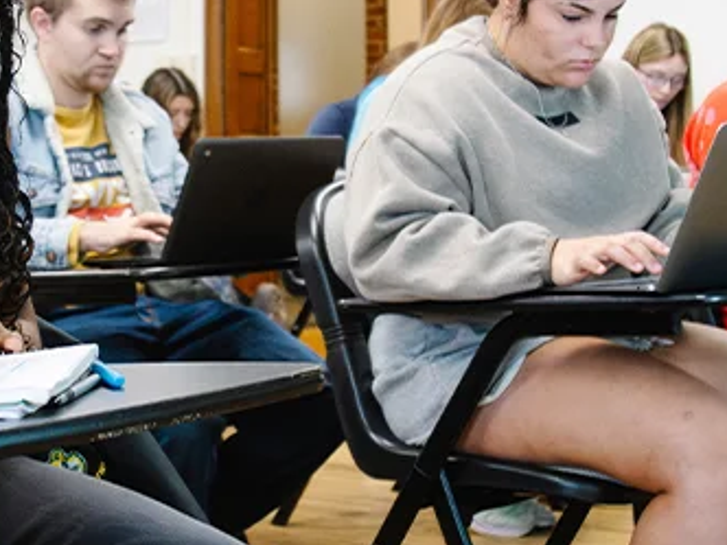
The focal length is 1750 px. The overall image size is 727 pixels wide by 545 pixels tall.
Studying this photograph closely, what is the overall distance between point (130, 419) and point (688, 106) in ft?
16.4

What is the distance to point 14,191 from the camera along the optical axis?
1.36 metres

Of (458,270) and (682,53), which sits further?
(682,53)

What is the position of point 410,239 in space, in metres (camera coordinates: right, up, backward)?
(0.05, 0.04, -2.06)

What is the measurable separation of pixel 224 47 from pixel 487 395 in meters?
5.48

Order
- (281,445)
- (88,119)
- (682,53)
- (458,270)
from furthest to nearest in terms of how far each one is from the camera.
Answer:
(682,53) → (88,119) → (281,445) → (458,270)

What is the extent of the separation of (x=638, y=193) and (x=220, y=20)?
5188 millimetres

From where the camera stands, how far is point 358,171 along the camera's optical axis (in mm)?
2183

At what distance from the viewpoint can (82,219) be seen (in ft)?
9.99

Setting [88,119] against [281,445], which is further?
[88,119]

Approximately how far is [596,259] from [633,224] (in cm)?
42

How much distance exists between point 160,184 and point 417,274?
5.39 ft

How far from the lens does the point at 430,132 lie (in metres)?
2.19

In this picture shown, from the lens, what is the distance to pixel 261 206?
9.07ft

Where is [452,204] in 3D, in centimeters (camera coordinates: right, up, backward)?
(11, 8, -216)

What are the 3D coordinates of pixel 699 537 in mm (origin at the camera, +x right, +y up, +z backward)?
(375, -299, -2029)

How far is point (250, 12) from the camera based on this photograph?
7575 millimetres

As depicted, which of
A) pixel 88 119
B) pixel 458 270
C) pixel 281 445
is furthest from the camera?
pixel 88 119

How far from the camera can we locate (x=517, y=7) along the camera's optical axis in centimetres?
232

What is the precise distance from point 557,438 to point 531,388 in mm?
68

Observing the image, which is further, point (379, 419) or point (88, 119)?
point (88, 119)

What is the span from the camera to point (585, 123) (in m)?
2.37

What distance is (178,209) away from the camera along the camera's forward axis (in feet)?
8.59
